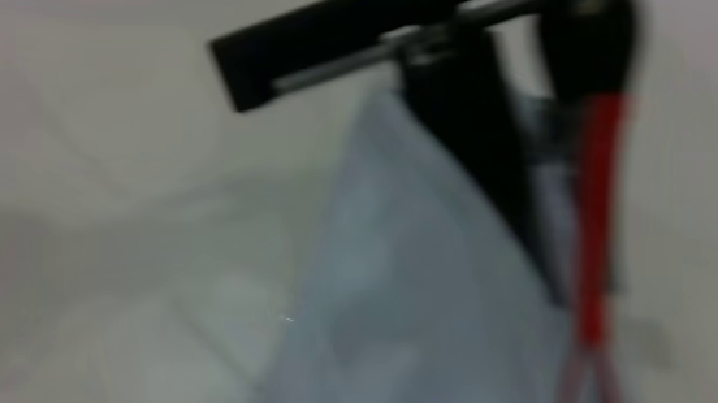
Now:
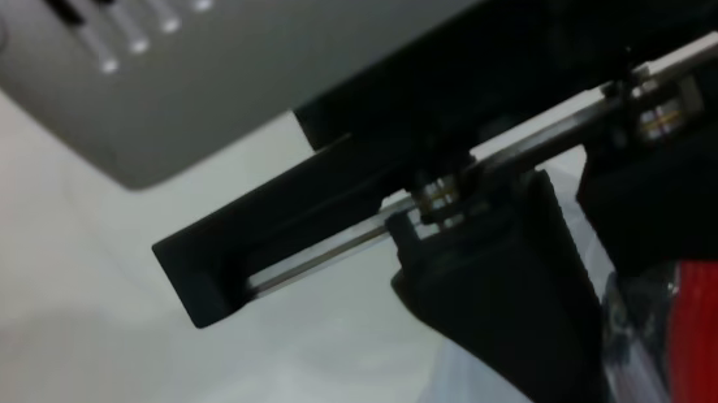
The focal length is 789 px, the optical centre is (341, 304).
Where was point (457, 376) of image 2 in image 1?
[393, 324]
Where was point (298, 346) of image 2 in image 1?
[251, 284]
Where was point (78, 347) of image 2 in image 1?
[33, 263]
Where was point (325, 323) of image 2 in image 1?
[278, 266]
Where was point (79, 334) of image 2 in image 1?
[35, 251]
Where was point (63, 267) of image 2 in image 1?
[19, 184]
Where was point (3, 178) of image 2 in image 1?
out of view
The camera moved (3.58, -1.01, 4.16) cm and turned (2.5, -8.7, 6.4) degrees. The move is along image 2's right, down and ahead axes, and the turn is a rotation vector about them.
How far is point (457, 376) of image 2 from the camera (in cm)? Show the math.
Match in image 1: (393, 324)
Lens distortion: small
Corrected for the turn = (393, 324) rotated by (-2.5, 8.7, -6.4) degrees = (519, 346)
Shift in x = 519 - 457 = 62 px
Pixels from centre = 519 - 341 = 178 px
Depth = (focal length × move right - pixels from centre × move ahead) / shift = (789 × 3.58 - 178 × 4.16) / 62 = (2824.62 - 740.48) / 62 = 2084.14 / 62 = 33.6 cm
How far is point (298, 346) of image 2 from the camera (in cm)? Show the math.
Match in image 1: (251, 284)
Lens distortion: small
Corrected for the turn = (251, 284) rotated by (-2.5, 8.7, -6.4) degrees = (371, 322)
Shift in x = 371 - 298 = 73 px
Pixels from centre = 371 - 341 = 30 px
Depth = (focal length × move right - pixels from centre × move ahead) / shift = (789 × 3.58 - 30 × 4.16) / 73 = (2824.62 - 124.8) / 73 = 2699.82 / 73 = 37.0 cm
